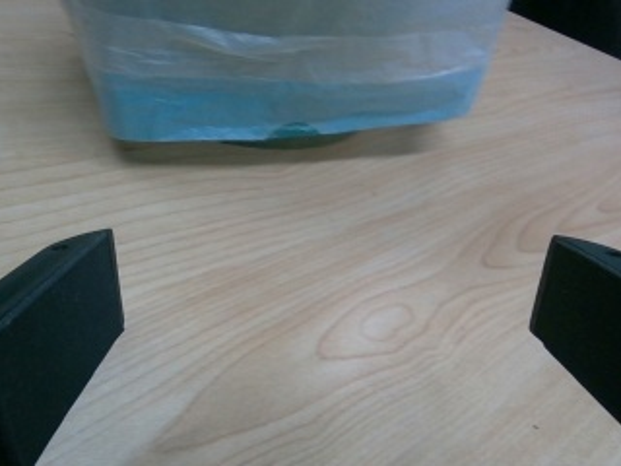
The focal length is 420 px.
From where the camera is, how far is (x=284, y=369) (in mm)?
135

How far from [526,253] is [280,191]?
0.405 ft

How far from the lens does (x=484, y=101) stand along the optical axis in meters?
0.345

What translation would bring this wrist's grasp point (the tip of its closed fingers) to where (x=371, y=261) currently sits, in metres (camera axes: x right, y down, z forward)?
(0.022, 0.006, 0.068)

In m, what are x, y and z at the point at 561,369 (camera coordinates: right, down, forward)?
(0.093, 0.051, 0.161)

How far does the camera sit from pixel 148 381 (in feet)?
0.397

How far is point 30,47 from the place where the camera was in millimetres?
253

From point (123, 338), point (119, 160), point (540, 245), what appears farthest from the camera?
point (540, 245)

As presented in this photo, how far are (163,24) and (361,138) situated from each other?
13.8 cm

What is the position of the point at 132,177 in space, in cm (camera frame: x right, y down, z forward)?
(-8.1, -2.5, 18.5)

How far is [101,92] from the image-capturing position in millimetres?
165

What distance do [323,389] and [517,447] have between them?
2.48 inches

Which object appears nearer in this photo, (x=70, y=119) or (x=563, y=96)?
(x=70, y=119)

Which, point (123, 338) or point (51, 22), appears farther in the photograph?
point (51, 22)

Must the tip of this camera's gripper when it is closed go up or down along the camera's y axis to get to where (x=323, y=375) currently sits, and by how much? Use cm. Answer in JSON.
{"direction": "down", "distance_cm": 4.0}

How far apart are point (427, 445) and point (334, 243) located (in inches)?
3.36

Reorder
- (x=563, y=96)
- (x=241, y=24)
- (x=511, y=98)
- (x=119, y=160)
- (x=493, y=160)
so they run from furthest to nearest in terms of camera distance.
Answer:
(x=563, y=96) → (x=511, y=98) → (x=493, y=160) → (x=119, y=160) → (x=241, y=24)

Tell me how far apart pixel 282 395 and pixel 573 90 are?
433 millimetres

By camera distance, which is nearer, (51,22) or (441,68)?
(441,68)

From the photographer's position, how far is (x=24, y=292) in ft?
0.203

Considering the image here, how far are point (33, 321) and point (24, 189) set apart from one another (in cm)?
13.3

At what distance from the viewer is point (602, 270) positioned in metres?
0.077

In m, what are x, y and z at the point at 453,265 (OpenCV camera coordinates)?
(0.063, 0.014, 0.191)

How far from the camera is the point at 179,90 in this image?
169mm

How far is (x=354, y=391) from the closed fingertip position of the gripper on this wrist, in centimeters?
5.0

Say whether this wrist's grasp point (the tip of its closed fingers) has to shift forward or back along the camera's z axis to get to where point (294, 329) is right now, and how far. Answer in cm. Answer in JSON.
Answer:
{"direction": "forward", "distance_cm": 3.4}

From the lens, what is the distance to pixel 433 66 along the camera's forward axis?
206 millimetres
